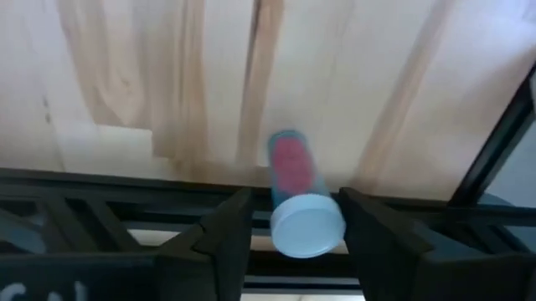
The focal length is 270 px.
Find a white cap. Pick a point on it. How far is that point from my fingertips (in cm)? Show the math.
Where the fingertips would meet: pixel (295, 200), depth ≈ 11.0 cm
White cap: pixel (307, 225), depth ≈ 9.4 cm
Ahead = object depth − fingertip depth = 9.4 − 11.0 = -1.6 cm
Right of the fingertips ≈ 0.3 cm
Down from the fingertips ≈ 0.6 cm
Distance = √(ahead² + right² + down²) = √((-1.6)² + 0.3² + 0.6²) = 1.7 cm
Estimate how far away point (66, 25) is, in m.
0.110
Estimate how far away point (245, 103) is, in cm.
13.3
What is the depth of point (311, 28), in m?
0.118
